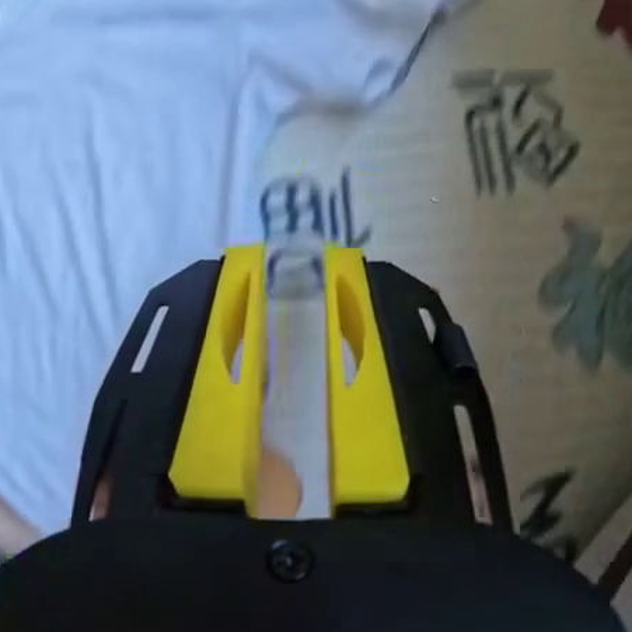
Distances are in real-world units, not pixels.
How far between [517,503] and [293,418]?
0.139 metres

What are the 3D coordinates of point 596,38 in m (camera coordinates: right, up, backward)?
(0.179, 0.163, -0.168)

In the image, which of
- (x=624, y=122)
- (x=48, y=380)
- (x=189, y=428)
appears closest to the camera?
(x=189, y=428)

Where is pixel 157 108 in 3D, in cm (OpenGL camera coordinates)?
(-11.6, 14.8, -24.5)

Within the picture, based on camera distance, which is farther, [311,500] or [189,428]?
[311,500]

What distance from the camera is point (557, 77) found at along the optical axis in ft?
0.586

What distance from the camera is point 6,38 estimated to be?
316 mm

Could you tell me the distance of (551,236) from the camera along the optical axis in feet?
0.615

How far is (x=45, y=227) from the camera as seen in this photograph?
0.288 meters

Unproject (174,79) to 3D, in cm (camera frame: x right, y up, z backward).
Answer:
(-10.3, 16.9, -23.9)

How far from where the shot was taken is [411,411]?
0.245 ft

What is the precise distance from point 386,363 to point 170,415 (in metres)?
0.045

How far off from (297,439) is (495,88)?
23.5cm

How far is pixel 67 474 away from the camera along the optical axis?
0.977 feet

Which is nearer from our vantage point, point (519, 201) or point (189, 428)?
point (189, 428)

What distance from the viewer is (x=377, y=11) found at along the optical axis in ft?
0.655

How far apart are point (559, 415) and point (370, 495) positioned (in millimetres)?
177

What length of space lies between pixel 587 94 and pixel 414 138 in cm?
11.2

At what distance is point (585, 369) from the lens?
7.29 inches

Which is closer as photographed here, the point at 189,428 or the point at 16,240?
the point at 189,428

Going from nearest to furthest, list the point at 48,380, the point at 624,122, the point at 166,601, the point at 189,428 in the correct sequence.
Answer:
the point at 166,601, the point at 189,428, the point at 624,122, the point at 48,380

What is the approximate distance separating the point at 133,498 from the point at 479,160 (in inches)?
8.47

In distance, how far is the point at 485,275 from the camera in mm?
198
